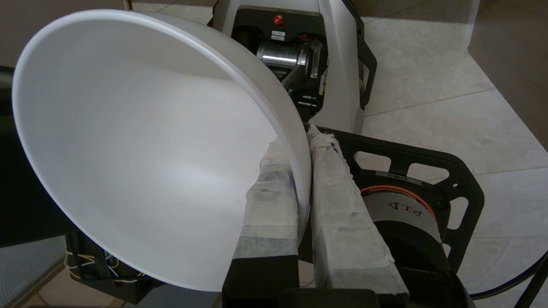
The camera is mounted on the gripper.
How far is point 387,52 from point 532,190, in inches?
=> 30.8
Determine whether point 330,21 is positioned farther from the camera than point 387,52. Return a boolean.
=> False
Which is further off, point 522,89 or point 398,98?
=> point 398,98
Along the viewing direction, how far away is point 532,190, in inches?
=> 43.6
How far off is point 379,50 from whoever took this picture, in inches?
=> 40.5
How far from point 292,28 is point 522,89, in inches?
=> 22.8
